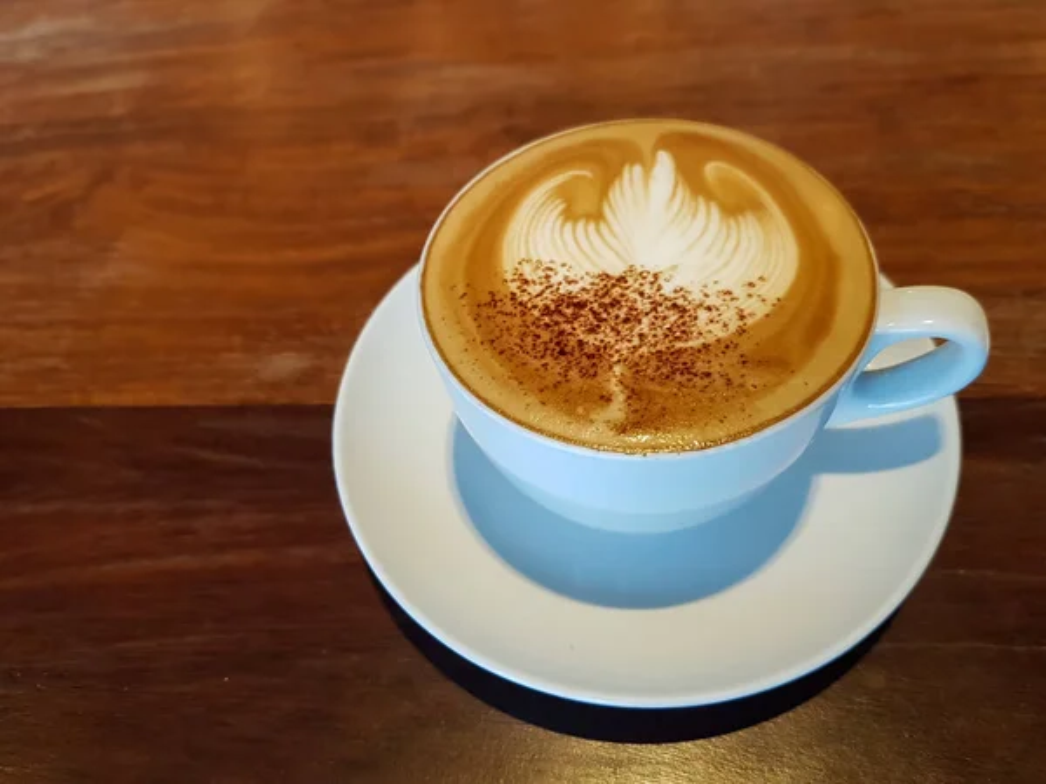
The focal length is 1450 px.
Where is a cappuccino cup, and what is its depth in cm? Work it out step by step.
Position in the image: (668, 317)
Endpoints: (422, 307), (987, 338)
Apparent size = √((987 − 422)² + (338 − 307)²) = 566 px
Physical size ≈ 12.6 cm
Distance = focal length × physical size ÷ apparent size = 1450 × 12.6 ÷ 566 = 32.3 cm
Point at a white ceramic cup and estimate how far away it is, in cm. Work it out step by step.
Position in the image: (748, 457)
Endpoints: (513, 483), (984, 352)
Apparent size = √((984 − 513)² + (483 − 352)²) = 489 px
Physical size ≈ 10.7 cm
Distance = focal length × physical size ÷ apparent size = 1450 × 10.7 ÷ 489 = 31.7 cm
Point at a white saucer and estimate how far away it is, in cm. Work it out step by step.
Position in the image: (631, 584)
Endpoints: (344, 506), (914, 584)
Apparent size = √((914 − 344)² + (584 − 506)²) = 575 px
Physical size ≈ 13.5 cm
Distance = focal length × physical size ÷ apparent size = 1450 × 13.5 ÷ 575 = 34.0 cm
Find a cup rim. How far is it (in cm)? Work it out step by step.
Position in the image: (649, 455)
Endpoints: (415, 291), (876, 319)
Apparent size = √((876 − 415)² + (319 − 291)²) = 462 px
Physical size ≈ 9.9 cm
Distance = focal length × physical size ÷ apparent size = 1450 × 9.9 ÷ 462 = 31.1 cm
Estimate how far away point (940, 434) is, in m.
0.36
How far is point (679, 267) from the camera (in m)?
0.33
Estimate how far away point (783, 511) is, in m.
0.35
